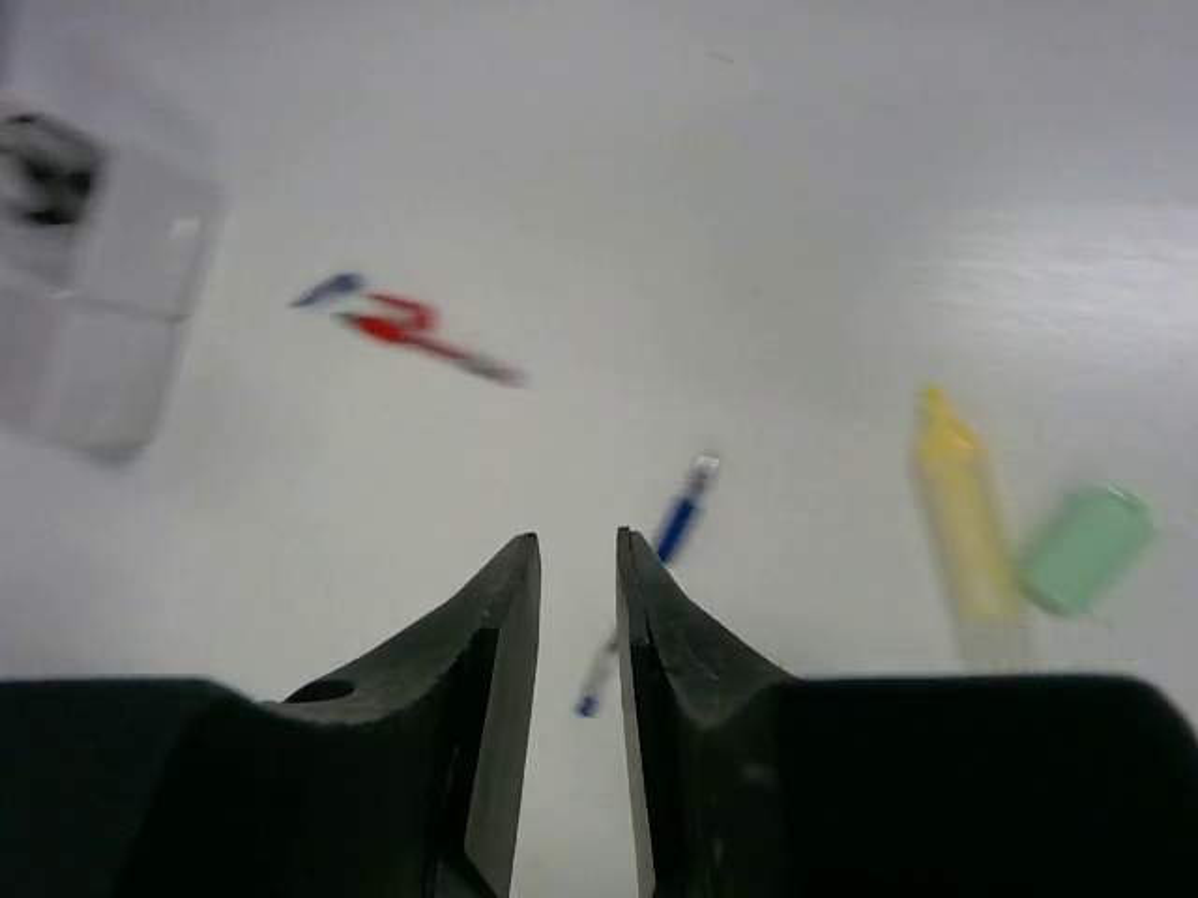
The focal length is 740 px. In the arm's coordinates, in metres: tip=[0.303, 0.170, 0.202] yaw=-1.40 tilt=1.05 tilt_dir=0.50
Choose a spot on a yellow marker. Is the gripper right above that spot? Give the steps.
Yellow marker: pixel (949, 453)
Going straight down, the gripper lands at: (801, 532)
Error right in the image ~ 0.057 m
Error up in the image ~ 0.029 m
Image right, in the arm's axes = (cos(yaw), sin(yaw)) = (cos(-1.40), sin(-1.40)) = (0.170, -0.985)
Image up, in the arm's axes = (-sin(yaw), cos(yaw)) = (0.985, 0.170)
Move = error right * image right + error up * image up = 0.057 * (0.170, -0.985) + 0.029 * (0.985, 0.170) = (0.038, -0.051) m
Goal = tip + move = (0.303, 0.170) + (0.038, -0.051) = (0.341, 0.119) m
Length of the move = sqrt(0.038**2 + (-0.051)**2) = 0.064 m
Lined up (within 0.02 m)? 0.064 >= 0.02, so no
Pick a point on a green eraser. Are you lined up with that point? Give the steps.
Green eraser: pixel (1099, 528)
Going straight down, the gripper lands at: (801, 532)
Error right in the image ~ 0.102 m
Error up in the image ~ 0.002 m
Image right, in the arm's axes = (cos(yaw), sin(yaw)) = (cos(-1.40), sin(-1.40)) = (0.170, -0.985)
Image up, in the arm's axes = (-sin(yaw), cos(yaw)) = (0.985, 0.170)
Move = error right * image right + error up * image up = 0.102 * (0.170, -0.985) + 0.002 * (0.985, 0.170) = (0.019, -0.100) m
Goal = tip + move = (0.303, 0.170) + (0.019, -0.100) = (0.322, 0.070) m
Length of the move = sqrt(0.019**2 + (-0.100)**2) = 0.102 m
Lined up (within 0.02 m)? 0.102 >= 0.02, so no
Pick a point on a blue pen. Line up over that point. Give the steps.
Blue pen: pixel (680, 519)
Going straight down, the gripper lands at: (801, 532)
Error right in the image ~ -0.051 m
Error up in the image ~ 0.006 m
Image right, in the arm's axes = (cos(yaw), sin(yaw)) = (cos(-1.40), sin(-1.40)) = (0.170, -0.985)
Image up, in the arm's axes = (-sin(yaw), cos(yaw)) = (0.985, 0.170)
Move = error right * image right + error up * image up = -0.051 * (0.170, -0.985) + 0.006 * (0.985, 0.170) = (-0.003, 0.051) m
Goal = tip + move = (0.303, 0.170) + (-0.003, 0.051) = (0.300, 0.221) m
Length of the move = sqrt((-0.003)**2 + 0.051**2) = 0.051 m
Already lined up (within 0.02 m)? 0.051 >= 0.02, so no
